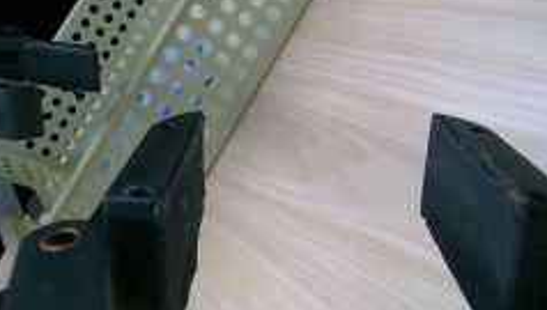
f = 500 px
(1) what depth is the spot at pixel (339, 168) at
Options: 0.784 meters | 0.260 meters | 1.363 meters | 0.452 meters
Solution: 0.260 meters
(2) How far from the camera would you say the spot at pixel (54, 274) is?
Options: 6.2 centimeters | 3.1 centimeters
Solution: 6.2 centimeters
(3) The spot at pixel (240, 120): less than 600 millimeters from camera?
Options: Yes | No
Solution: Yes
